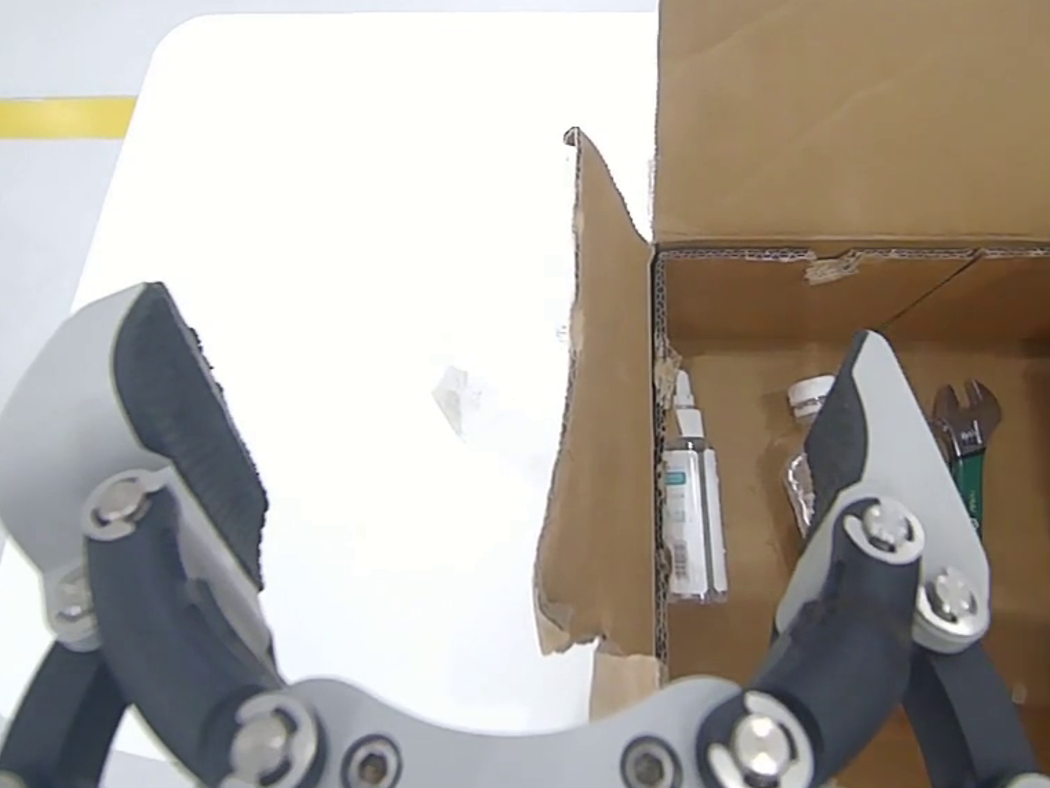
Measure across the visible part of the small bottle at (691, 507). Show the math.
Physical size ~ 14.1 cm
Edges: (678, 372), (700, 601)
Apparent size = sqrt((700 - 678)**2 + (601 - 372)**2) = 230 px
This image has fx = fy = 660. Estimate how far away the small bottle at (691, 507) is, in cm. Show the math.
Distance from the camera = focal length * physical size / apparent size = 660 * 14.1 / 230 = 40.5 cm
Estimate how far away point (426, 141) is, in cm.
53.7
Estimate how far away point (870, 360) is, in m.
0.113
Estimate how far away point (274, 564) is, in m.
0.451
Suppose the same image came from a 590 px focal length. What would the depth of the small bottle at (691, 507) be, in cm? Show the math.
Distance from the camera = focal length * physical size / apparent size = 590 * 14.1 / 230 = 36.2 cm
